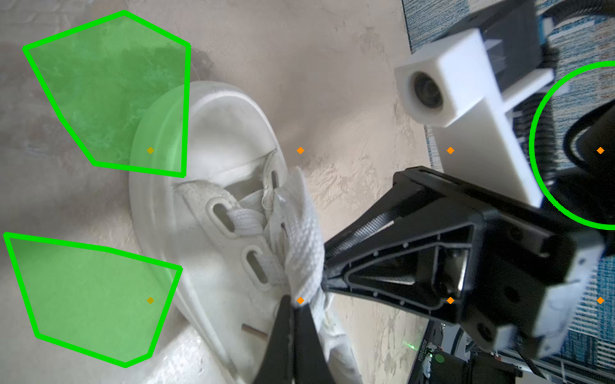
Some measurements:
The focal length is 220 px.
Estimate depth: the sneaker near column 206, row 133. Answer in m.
0.115 m
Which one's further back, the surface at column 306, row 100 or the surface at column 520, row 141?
The surface at column 306, row 100
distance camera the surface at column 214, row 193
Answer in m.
0.116 m
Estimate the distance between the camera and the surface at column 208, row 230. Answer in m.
0.116 m
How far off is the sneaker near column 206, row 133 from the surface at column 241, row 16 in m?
0.135 m
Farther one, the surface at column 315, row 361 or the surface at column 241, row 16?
The surface at column 241, row 16
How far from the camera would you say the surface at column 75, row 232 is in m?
0.115 m
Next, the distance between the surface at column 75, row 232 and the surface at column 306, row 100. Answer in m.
0.210 m
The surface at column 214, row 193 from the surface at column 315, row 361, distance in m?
0.085 m
